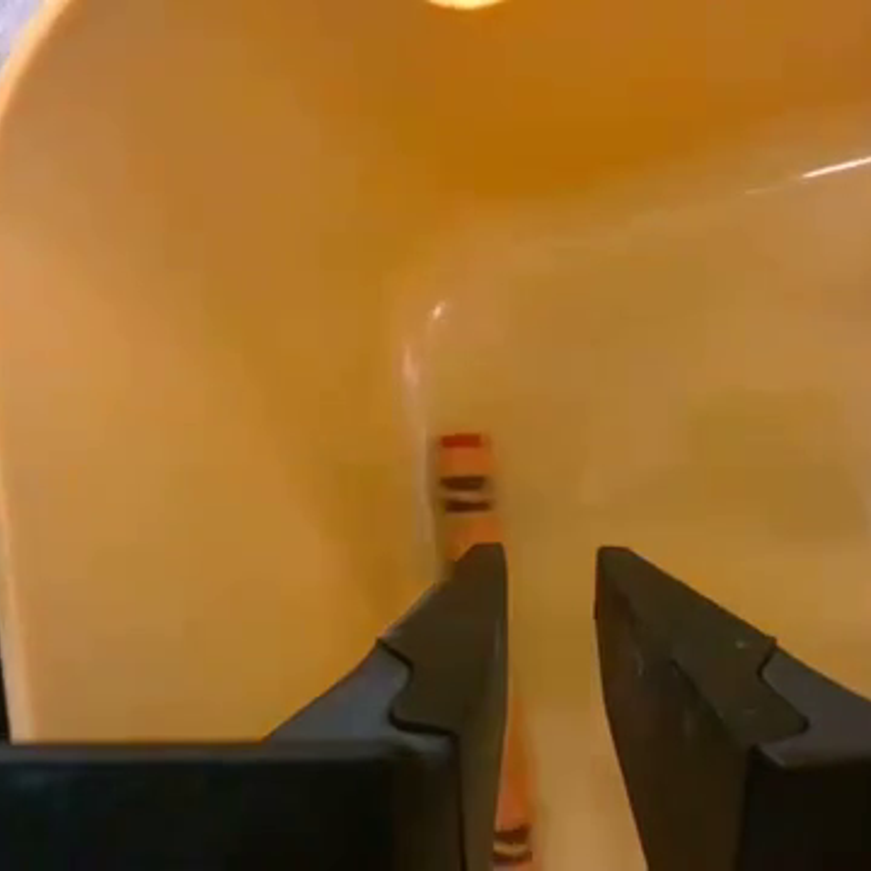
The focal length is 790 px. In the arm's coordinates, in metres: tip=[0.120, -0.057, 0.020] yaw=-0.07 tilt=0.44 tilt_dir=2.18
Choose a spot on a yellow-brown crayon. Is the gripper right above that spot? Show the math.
Yellow-brown crayon: at (465, 460)
Going straight down, the gripper lands at: (586, 549)
Offset right in the image ≈ -0.021 m
Offset up in the image ≈ 0.016 m
Image right, in the arm's axes = (cos(yaw), sin(yaw)) = (cos(-0.07), sin(-0.07)) = (0.998, -0.070)
Image up, in the arm's axes = (-sin(yaw), cos(yaw)) = (0.070, 0.998)
Move = offset right × image right + offset up × image up = -0.021 × (0.998, -0.070) + 0.016 × (0.070, 0.998) = (-0.020, 0.017) m
New position = tip + move = (0.120, -0.057) + (-0.020, 0.017) = (0.100, -0.040) m
Distance to move = √((-0.020)² + 0.017²) = 0.026 m
Lined up (within 0.02 m)? 0.026 ≥ 0.02, so no
